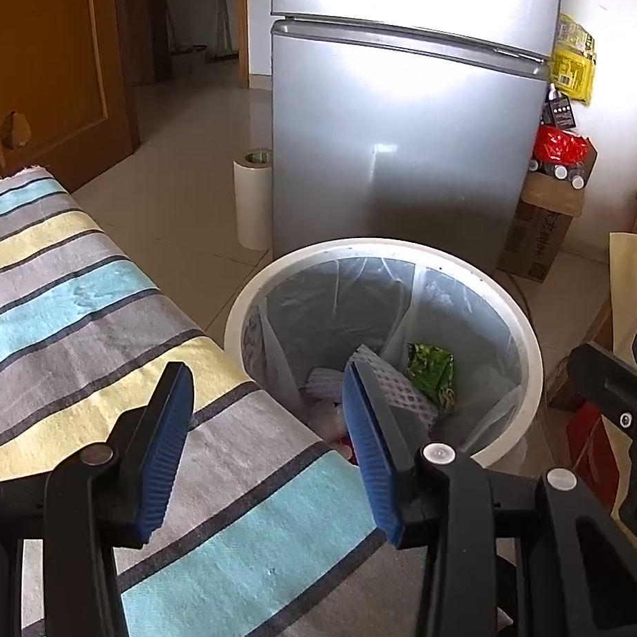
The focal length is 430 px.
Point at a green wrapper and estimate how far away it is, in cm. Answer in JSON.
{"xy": [429, 366], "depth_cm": 37.6}
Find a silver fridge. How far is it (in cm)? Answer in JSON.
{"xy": [409, 54], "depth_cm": 59.4}
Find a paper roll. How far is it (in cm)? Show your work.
Position in the image: (252, 200)
Endpoints: (252, 150), (252, 249)
Size in the image = 249 - 150 = 99 px
Physical size ~ 26.8 cm
Distance = focal length * physical size / size in the image = 430 * 26.8 / 99 = 116.4 cm
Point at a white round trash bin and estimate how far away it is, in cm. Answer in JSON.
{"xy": [530, 366], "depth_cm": 26.8}
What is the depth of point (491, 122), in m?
0.60
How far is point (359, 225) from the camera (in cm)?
82.2
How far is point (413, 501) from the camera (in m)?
0.07
